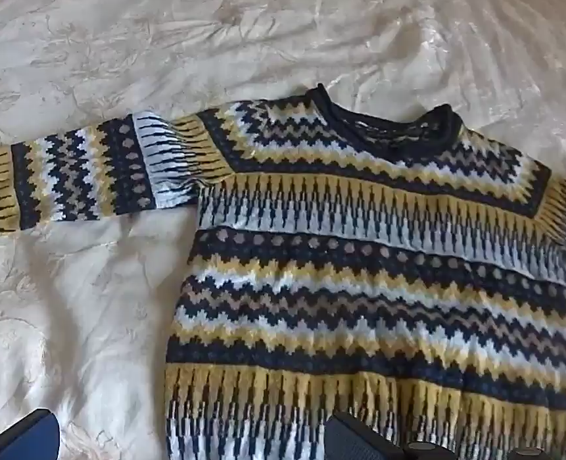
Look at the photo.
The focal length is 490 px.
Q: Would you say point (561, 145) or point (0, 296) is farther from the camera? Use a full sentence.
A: When point (561, 145) and point (0, 296) are compared by camera distance, the farther is point (561, 145).
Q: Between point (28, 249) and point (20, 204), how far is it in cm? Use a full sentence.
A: Point (20, 204) and point (28, 249) sit about 6.3 cm from each other.
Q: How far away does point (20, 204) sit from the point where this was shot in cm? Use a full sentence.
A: The distance between the lens and point (20, 204) is 45.9 cm.
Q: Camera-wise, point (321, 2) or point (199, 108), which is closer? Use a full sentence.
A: Of point (321, 2) and point (199, 108), the shallower in depth is point (199, 108).
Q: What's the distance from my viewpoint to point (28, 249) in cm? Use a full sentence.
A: Looking through the camera, point (28, 249) is about 42.6 cm away.
